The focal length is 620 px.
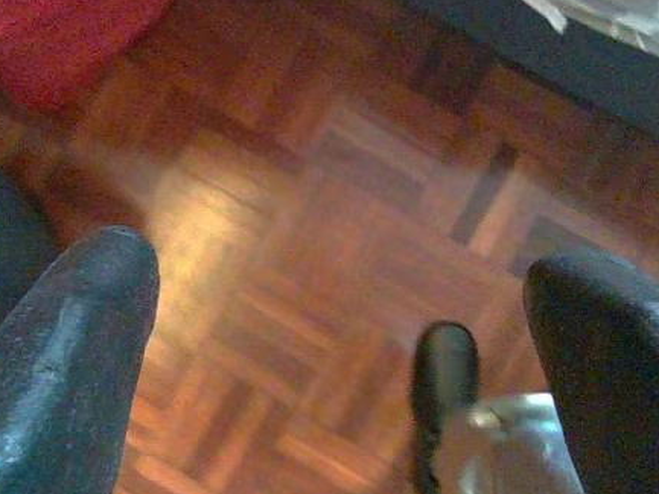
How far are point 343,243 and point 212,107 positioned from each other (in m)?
0.215

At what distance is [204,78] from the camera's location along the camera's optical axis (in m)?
0.692

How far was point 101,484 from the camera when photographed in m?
0.071

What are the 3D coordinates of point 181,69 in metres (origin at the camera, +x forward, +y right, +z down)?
(0.691, -0.170, -0.204)

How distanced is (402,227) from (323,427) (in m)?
0.240

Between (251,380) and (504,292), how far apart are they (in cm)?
29.8

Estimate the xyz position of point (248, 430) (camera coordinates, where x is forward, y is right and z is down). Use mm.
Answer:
(681, -90, 205)

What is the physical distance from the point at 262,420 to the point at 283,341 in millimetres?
91

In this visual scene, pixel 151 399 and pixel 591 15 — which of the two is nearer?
pixel 591 15

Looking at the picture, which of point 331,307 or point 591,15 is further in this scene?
point 331,307

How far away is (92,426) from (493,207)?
0.665 m

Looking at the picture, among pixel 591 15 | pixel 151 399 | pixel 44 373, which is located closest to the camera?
pixel 44 373

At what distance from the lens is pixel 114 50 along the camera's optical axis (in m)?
0.619

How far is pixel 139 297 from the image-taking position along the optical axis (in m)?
0.087

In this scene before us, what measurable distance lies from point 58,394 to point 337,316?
635 millimetres

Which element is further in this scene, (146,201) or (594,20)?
(146,201)

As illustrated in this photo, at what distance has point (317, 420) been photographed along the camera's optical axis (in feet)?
2.239

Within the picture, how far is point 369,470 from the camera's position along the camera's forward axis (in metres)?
0.680

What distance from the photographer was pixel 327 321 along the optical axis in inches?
27.19

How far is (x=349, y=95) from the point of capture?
69.4 cm

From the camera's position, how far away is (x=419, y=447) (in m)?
0.671

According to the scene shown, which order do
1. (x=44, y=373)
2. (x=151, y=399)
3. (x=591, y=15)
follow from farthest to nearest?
(x=151, y=399)
(x=591, y=15)
(x=44, y=373)

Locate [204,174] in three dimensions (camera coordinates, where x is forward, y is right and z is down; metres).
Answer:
(0.688, -0.142, -0.082)
